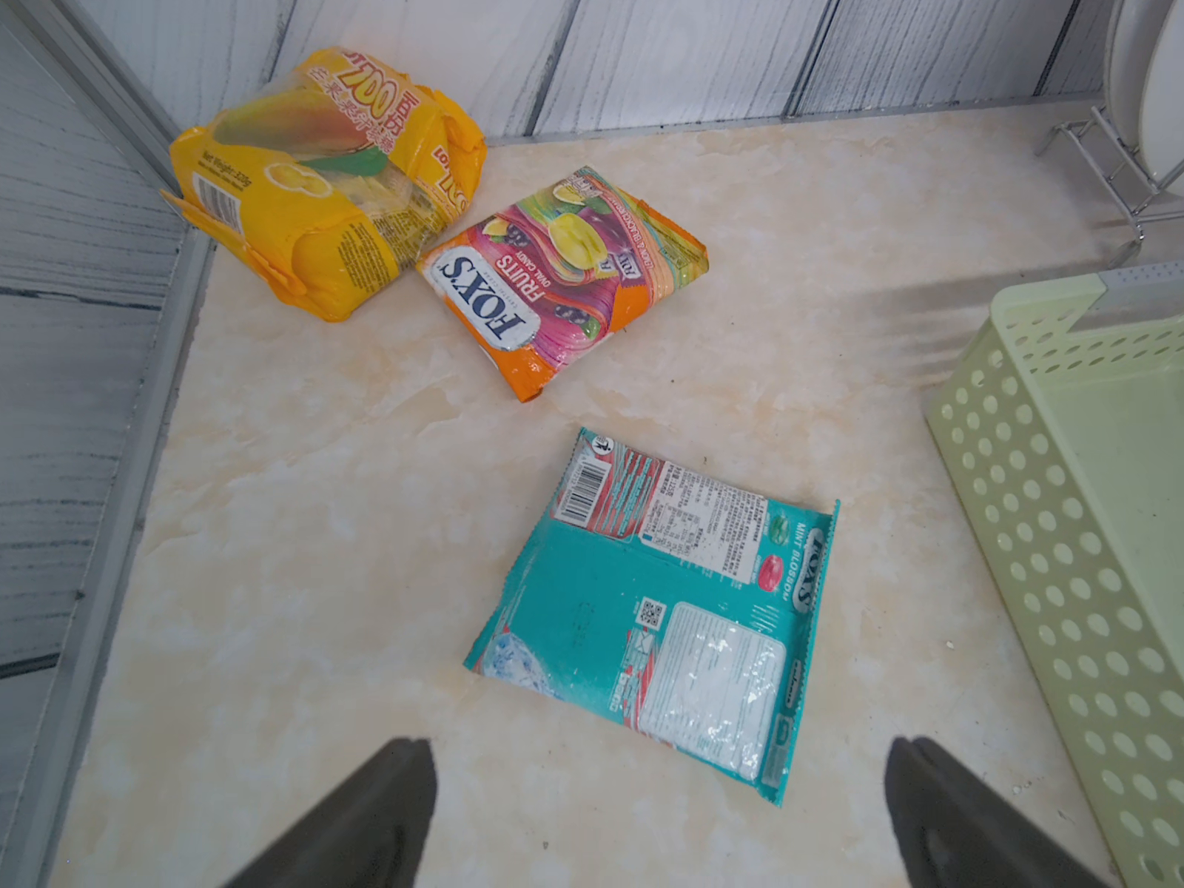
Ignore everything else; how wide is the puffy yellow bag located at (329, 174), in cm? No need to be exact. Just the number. 15
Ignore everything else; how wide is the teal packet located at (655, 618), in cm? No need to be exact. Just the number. 15
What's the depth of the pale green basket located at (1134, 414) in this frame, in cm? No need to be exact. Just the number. 29
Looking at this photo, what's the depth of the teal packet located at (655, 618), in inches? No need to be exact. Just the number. 10
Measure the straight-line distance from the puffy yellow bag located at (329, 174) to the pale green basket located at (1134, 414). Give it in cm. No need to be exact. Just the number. 50
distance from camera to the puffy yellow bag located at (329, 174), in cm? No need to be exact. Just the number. 31
